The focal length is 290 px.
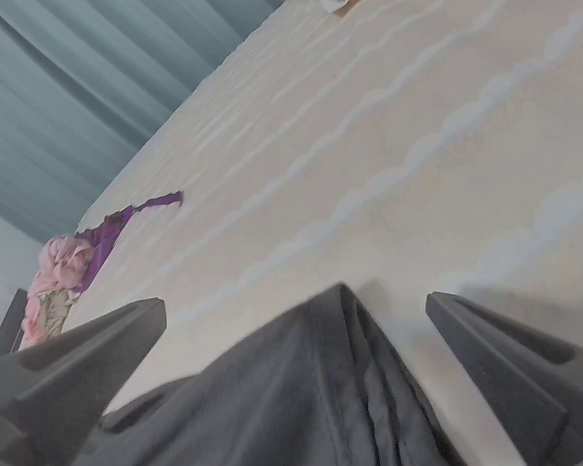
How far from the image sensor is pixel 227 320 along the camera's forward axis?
201 millimetres

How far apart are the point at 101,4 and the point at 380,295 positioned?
5.410 ft

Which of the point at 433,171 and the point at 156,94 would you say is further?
the point at 156,94

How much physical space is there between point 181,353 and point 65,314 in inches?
22.38

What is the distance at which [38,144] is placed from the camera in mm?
1435

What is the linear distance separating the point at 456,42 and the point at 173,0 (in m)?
1.402

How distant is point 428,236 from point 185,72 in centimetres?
151.5

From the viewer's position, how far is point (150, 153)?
86.4 centimetres

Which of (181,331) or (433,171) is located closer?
(433,171)

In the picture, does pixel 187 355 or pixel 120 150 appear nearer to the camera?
pixel 187 355

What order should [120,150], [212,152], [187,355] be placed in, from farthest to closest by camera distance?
[120,150]
[212,152]
[187,355]

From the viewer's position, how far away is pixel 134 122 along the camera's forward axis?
1.431 metres

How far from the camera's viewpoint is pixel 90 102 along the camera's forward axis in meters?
1.296

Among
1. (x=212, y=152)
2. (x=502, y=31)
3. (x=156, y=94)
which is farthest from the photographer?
(x=156, y=94)

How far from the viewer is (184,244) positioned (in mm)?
310

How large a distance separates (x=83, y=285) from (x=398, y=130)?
67.3 cm

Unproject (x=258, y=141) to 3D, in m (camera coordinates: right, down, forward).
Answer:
(-0.037, -0.100, 0.309)

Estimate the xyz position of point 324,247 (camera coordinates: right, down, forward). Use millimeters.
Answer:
(20, 9, 172)

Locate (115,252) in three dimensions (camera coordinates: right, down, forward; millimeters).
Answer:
(-333, 51, 508)

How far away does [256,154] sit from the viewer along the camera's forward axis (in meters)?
0.298

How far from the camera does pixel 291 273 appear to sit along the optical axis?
18.0 centimetres

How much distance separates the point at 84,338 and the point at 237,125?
14.64 inches

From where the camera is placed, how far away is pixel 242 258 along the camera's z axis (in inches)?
8.83
